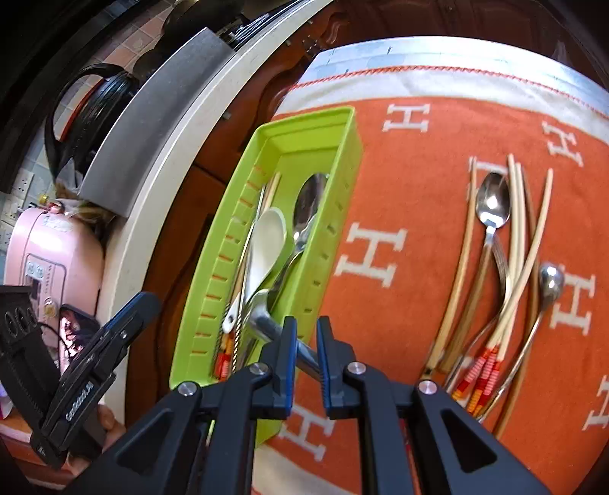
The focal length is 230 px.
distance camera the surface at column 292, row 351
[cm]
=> 9.2 centimetres
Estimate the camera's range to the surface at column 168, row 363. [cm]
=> 31.7 centimetres
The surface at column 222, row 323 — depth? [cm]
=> 22.6 centimetres
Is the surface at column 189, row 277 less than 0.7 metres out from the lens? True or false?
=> true
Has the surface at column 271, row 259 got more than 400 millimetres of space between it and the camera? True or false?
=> false
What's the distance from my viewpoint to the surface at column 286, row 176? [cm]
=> 24.1 centimetres
